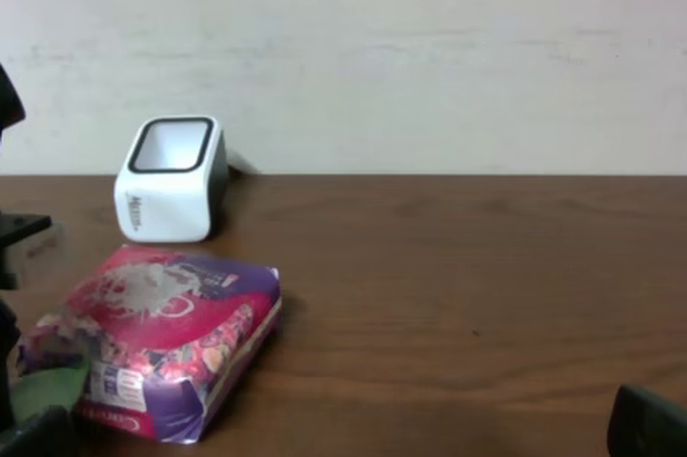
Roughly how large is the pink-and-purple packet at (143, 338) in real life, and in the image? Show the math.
Physical span ≈ 11.8 cm
Edges: (90, 419), (198, 256)
Apparent span = √((198 − 90)² + (419 − 256)²) = 196 px
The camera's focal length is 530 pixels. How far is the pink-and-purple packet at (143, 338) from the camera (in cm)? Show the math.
Depth = focal length × physical span / apparent span = 530 × 11.8 / 196 = 31.9 cm
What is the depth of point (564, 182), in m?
0.567
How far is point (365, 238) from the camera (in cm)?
48.8
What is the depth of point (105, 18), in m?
0.547
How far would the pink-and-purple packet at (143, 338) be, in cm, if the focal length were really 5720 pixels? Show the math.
Depth = focal length × physical span / apparent span = 5720 × 11.8 / 196 = 344.4 cm
